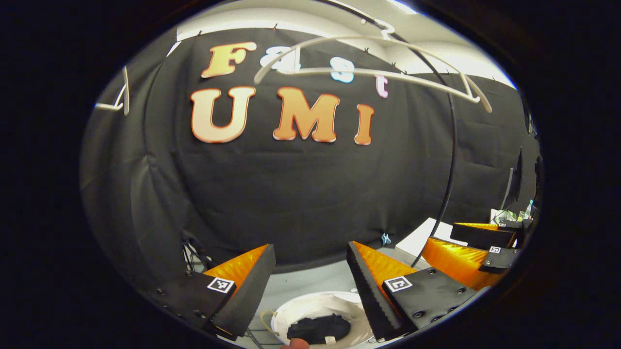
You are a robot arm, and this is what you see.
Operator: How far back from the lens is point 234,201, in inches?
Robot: Depth: 29.2 in.
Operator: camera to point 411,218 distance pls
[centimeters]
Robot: Somewhere near 129.7 cm.
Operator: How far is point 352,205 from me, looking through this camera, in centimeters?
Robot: Looks like 98.5 cm.
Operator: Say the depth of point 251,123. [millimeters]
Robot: It's 648 mm away.
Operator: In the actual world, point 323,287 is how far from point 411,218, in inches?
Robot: I'd say 44.3 in.
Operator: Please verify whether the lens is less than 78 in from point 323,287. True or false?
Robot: true
